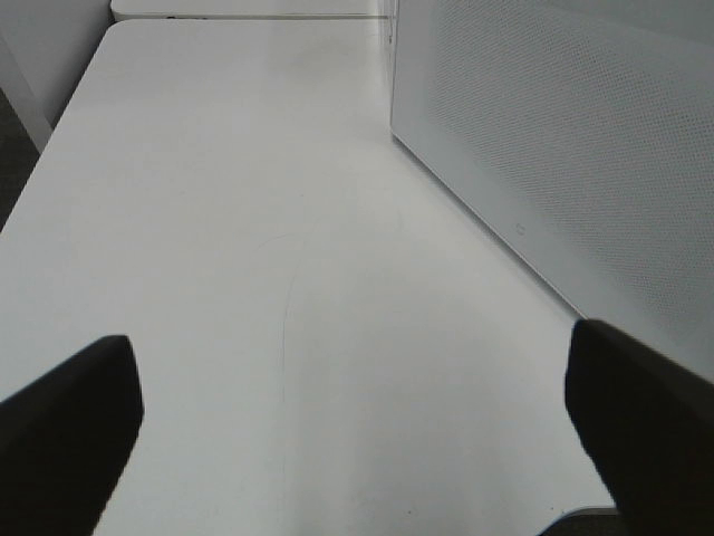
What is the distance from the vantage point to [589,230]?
0.366 m

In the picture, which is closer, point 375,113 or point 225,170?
point 225,170

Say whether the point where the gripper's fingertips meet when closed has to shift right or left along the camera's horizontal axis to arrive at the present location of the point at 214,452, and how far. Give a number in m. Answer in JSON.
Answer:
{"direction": "left", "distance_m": 0.090}

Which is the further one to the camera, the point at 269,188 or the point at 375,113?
the point at 375,113

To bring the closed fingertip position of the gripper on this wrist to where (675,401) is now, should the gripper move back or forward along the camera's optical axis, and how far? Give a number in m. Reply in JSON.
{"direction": "back", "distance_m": 0.035}

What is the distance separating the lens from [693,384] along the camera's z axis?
0.296ft

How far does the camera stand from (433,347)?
406 millimetres

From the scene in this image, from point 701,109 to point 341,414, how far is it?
273mm

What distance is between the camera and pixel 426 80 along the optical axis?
18.25 inches

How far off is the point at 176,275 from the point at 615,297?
1.077ft

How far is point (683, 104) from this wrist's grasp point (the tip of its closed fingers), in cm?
24.9

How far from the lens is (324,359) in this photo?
1.312ft

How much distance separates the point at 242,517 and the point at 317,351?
4.65 inches

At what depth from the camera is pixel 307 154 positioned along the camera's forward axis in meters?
0.544

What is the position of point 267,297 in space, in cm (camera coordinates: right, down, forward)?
(-6.9, 4.3, 43.4)

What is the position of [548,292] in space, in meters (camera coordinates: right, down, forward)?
(0.153, 0.038, 0.438)

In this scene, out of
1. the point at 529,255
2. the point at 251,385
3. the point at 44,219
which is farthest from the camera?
the point at 44,219

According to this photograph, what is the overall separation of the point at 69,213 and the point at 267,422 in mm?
272

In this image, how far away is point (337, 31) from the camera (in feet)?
2.264

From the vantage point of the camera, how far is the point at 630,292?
0.357 meters

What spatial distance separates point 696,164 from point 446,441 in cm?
21.9

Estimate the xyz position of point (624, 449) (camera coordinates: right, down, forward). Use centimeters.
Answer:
(4.9, 3.8, 10.1)

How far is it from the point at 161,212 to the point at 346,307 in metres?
0.194

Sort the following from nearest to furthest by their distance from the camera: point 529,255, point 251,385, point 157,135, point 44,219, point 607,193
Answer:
point 607,193 < point 251,385 < point 529,255 < point 44,219 < point 157,135

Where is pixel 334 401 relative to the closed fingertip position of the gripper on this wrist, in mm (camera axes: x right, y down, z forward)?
(-14, 77, 258)

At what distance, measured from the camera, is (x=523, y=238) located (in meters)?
0.435

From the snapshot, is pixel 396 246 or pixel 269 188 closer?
pixel 396 246
